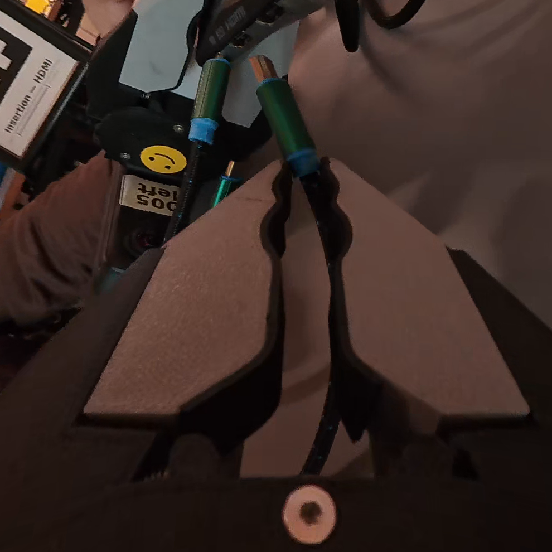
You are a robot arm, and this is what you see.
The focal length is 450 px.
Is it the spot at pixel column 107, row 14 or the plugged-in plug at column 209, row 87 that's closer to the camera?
The plugged-in plug at column 209, row 87.

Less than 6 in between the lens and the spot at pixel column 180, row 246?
Yes.

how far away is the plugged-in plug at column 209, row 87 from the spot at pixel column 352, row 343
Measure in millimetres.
132 mm.

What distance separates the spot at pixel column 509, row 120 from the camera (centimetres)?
16.4 cm.

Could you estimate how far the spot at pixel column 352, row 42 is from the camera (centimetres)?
25.1 cm.

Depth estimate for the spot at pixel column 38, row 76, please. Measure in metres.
0.745 m.

